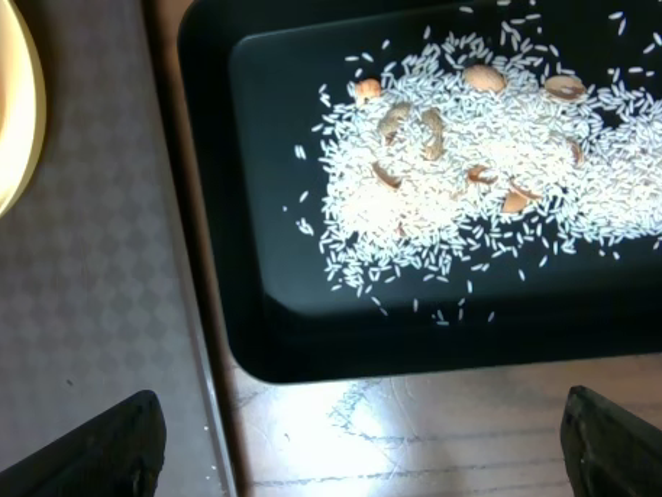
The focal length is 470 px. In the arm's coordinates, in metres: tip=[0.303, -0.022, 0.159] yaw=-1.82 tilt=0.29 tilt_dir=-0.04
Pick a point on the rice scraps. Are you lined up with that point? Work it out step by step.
Rice scraps: pixel (503, 173)
Going straight down, the gripper lands at: (373, 278)
Gap right in the image ~ 0.067 m
Gap up in the image ~ 0.058 m
Image right, in the arm's axes = (cos(yaw), sin(yaw)) = (cos(-1.82), sin(-1.82)) = (-0.247, -0.969)
Image up, in the arm's axes = (-sin(yaw), cos(yaw)) = (0.969, -0.247)
Move = gap right * image right + gap up * image up = 0.067 * (-0.247, -0.969) + 0.058 * (0.969, -0.247) = (0.040, -0.079) m
Target = tip + move = (0.303, -0.022) + (0.040, -0.079) = (0.343, -0.101) m
Length of the move = sqrt(0.040**2 + (-0.079)**2) = 0.089 m
Lined up (within 0.02 m)? 0.089 >= 0.02, so no
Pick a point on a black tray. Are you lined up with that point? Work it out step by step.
Black tray: pixel (207, 189)
Going straight down, the gripper lands at: (373, 278)
Gap right in the image ~ -0.081 m
Gap up in the image ~ 0.048 m
Image right, in the arm's axes = (cos(yaw), sin(yaw)) = (cos(-1.82), sin(-1.82)) = (-0.247, -0.969)
Image up, in the arm's axes = (-sin(yaw), cos(yaw)) = (0.969, -0.247)
Move = gap right * image right + gap up * image up = -0.081 * (-0.247, -0.969) + 0.048 * (0.969, -0.247) = (0.067, 0.067) m
Target = tip + move = (0.303, -0.022) + (0.067, 0.067) = (0.370, 0.045) m
Length of the move = sqrt(0.067**2 + 0.067**2) = 0.095 m
Lined up (within 0.02 m)? 0.095 >= 0.02, so no
